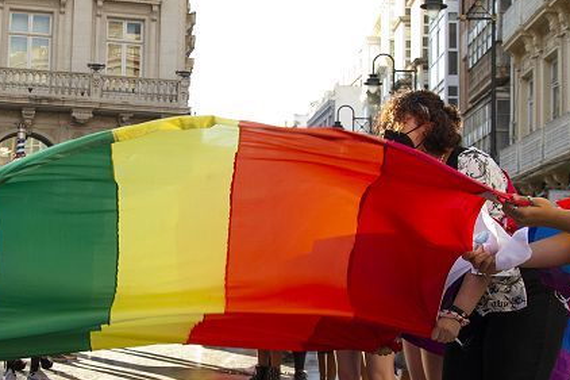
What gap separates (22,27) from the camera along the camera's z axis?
3781cm

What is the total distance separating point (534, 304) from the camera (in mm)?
4574

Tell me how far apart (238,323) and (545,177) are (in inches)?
1111

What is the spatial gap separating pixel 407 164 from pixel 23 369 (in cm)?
776

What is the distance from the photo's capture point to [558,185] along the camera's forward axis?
30525 millimetres

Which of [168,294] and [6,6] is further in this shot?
[6,6]

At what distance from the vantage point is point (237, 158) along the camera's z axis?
4586 millimetres

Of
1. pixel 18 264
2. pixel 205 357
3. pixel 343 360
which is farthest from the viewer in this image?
pixel 205 357

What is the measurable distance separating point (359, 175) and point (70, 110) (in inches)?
1325

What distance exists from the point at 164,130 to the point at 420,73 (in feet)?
188

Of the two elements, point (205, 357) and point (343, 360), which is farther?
point (205, 357)

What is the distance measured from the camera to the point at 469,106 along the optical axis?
4539 centimetres

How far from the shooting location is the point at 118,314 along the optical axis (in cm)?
435

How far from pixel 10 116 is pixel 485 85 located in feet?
62.7

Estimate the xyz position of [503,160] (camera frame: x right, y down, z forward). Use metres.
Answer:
(7.45, -1.01, 35.05)

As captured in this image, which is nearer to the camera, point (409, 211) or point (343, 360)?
point (409, 211)

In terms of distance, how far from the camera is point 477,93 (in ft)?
140

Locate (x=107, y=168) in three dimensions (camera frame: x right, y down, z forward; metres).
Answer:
(-0.81, -0.10, 4.45)

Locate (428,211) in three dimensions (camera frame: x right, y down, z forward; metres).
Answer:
(0.65, 0.10, 4.59)

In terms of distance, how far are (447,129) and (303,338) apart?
1.31 metres

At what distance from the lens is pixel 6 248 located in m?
4.35

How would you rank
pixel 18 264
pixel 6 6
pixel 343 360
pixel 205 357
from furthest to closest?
pixel 6 6 > pixel 205 357 > pixel 343 360 > pixel 18 264

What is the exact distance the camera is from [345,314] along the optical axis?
4780 millimetres
